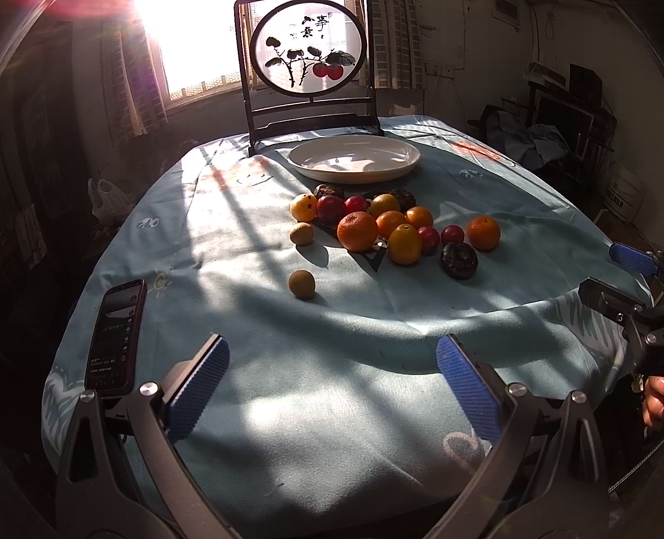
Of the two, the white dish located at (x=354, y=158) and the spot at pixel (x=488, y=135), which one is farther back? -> spot at pixel (x=488, y=135)
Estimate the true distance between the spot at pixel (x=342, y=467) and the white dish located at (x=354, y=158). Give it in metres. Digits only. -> 0.514
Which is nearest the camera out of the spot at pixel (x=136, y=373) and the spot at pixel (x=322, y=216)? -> spot at pixel (x=136, y=373)
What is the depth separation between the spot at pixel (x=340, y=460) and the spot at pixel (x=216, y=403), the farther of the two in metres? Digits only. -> 0.043
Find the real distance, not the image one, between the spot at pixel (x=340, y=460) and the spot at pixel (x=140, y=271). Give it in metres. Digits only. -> 0.335
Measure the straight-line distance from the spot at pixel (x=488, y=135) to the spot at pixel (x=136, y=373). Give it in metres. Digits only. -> 1.513
